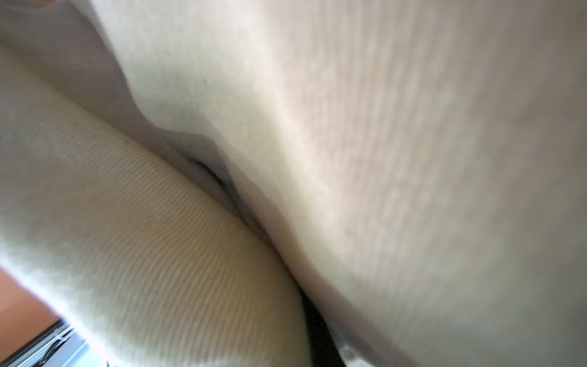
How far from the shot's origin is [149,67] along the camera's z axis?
6.1cm

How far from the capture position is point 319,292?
65 mm

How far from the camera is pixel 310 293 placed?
0.069 meters

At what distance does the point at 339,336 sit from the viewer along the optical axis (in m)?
0.066

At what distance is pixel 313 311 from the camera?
72mm

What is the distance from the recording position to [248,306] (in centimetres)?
5.9

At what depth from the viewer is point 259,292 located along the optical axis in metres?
0.062
